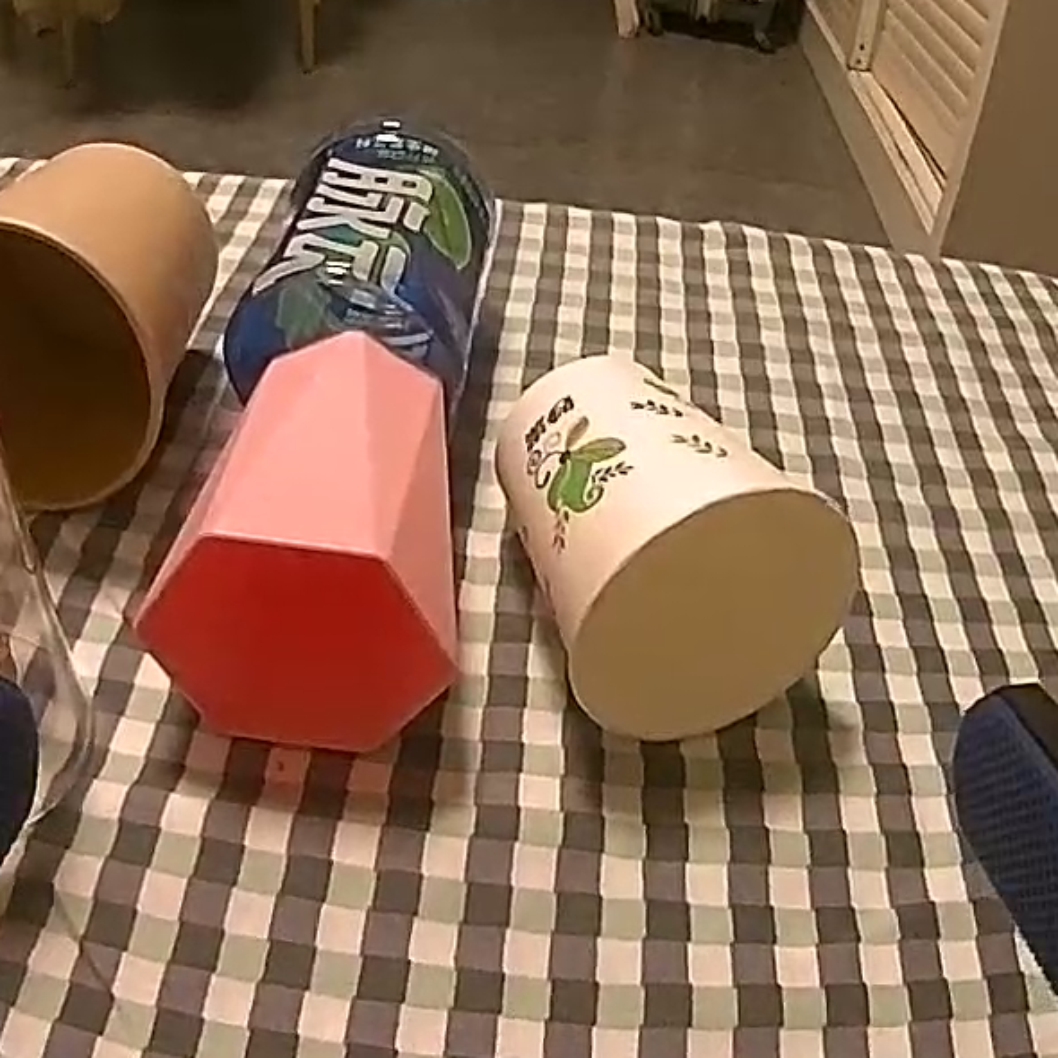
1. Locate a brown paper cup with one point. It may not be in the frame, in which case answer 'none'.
(63, 327)
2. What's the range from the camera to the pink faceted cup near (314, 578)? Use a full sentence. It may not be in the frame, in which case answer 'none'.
The pink faceted cup near (314, 578) is at a depth of 0.213 m.
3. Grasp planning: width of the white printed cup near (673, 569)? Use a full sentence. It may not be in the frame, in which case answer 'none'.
Measured across, the white printed cup near (673, 569) comes to 0.065 m.
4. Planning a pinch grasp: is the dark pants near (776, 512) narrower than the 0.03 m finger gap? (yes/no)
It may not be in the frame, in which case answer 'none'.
none
